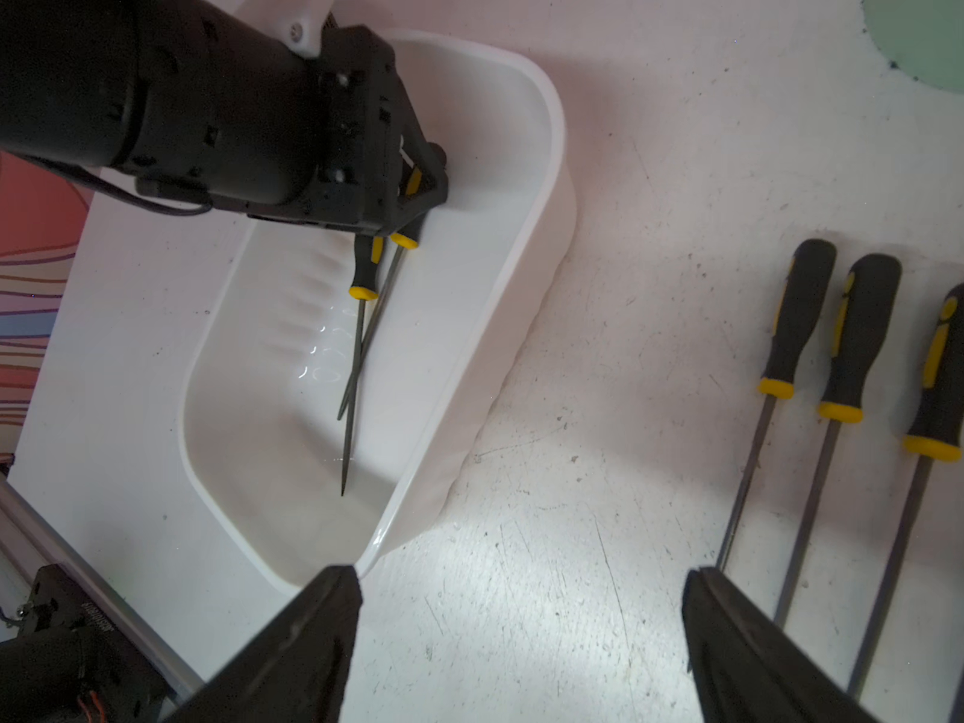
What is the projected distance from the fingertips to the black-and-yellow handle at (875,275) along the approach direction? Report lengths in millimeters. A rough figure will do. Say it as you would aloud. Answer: ninety-three millimetres
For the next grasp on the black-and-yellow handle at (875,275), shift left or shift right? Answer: right
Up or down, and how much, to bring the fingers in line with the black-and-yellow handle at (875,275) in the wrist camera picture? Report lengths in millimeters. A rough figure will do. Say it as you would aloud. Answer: up forty-six millimetres
